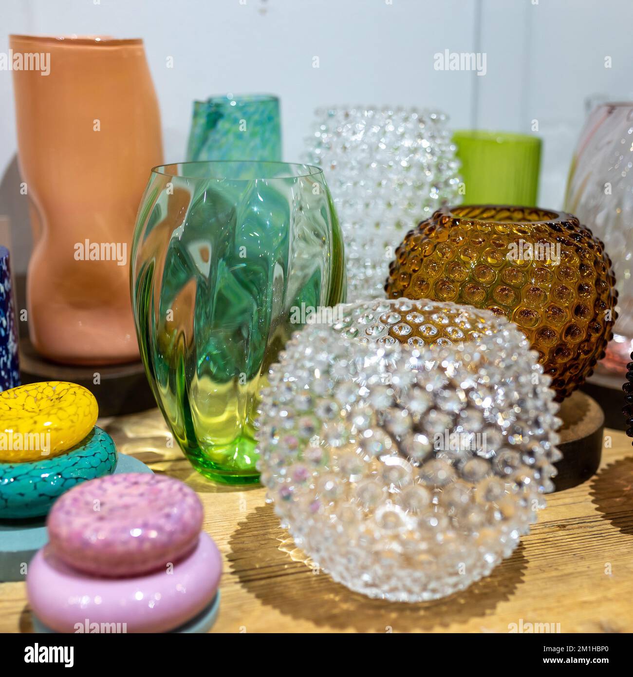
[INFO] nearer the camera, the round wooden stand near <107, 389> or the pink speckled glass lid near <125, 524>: The pink speckled glass lid
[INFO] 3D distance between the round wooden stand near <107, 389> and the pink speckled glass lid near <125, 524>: 31 centimeters
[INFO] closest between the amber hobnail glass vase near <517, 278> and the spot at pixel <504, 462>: The spot at pixel <504, 462>
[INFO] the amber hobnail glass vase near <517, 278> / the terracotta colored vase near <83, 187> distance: 35 centimeters
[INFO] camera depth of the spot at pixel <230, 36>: 113 centimeters
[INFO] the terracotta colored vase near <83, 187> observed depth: 97 centimeters
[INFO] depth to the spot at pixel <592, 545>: 83 centimeters
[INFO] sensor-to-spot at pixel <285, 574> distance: 79 centimeters
